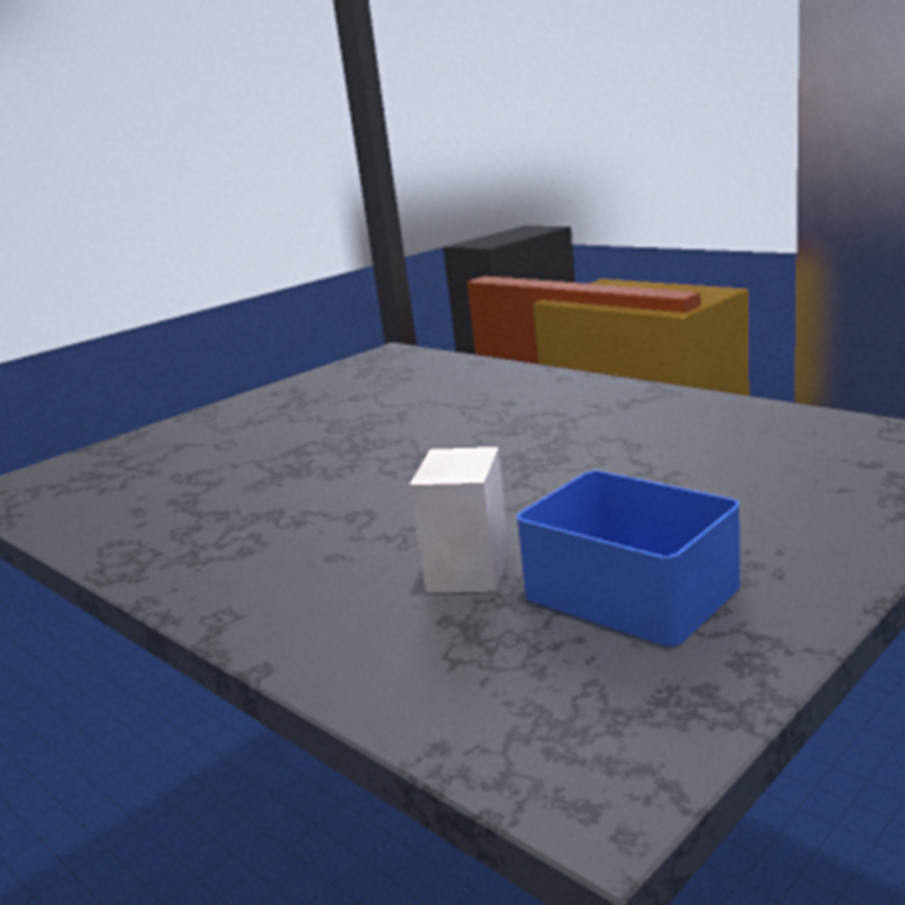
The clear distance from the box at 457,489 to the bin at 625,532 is 2 cm.
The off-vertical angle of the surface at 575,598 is 0°.
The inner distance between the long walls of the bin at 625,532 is 9 cm.
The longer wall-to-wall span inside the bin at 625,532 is 11 cm.
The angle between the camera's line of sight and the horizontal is 21°.
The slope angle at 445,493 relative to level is 88°.
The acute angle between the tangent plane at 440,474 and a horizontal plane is 1°.
